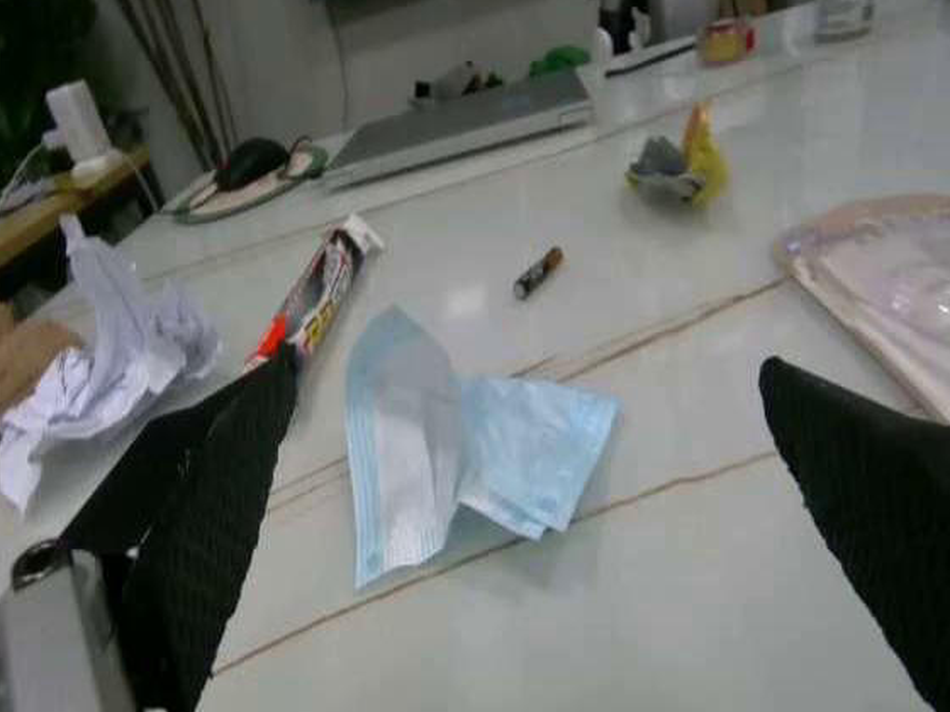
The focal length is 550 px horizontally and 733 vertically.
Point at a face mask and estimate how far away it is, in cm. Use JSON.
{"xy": [506, 448], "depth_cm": 24.6}
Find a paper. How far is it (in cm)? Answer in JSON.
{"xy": [153, 341], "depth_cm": 35.2}
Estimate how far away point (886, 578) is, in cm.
8.7
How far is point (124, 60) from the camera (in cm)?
239.1
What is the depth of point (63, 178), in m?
1.387
